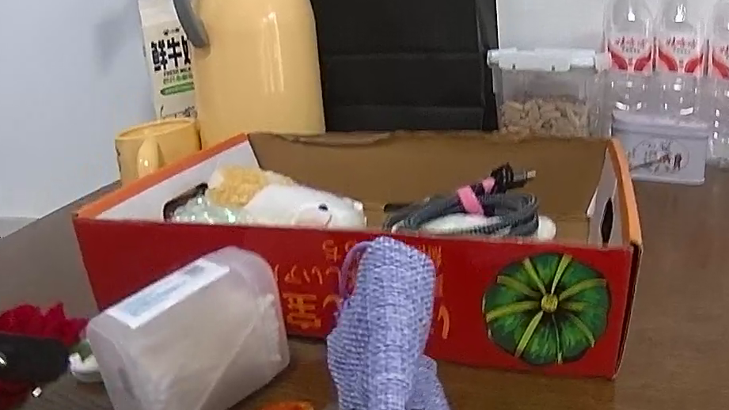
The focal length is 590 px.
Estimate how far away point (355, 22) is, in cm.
65.1
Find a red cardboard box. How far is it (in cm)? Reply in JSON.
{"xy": [549, 308], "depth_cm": 26.5}
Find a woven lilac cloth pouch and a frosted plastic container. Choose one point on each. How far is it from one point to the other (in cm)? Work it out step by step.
Woven lilac cloth pouch: at (382, 372), depth ~ 13.9 cm
Frosted plastic container: at (198, 340), depth ~ 24.6 cm
Offset in the image plane ~ 7.9 cm
Depth offset = 24.6 - 13.9 = 10.7 cm
Distance = sqrt(offset in the image plane**2 + depth offset**2) = sqrt(7.9**2 + 10.7**2) = 13.3 cm
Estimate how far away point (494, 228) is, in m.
0.31
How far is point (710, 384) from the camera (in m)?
0.26
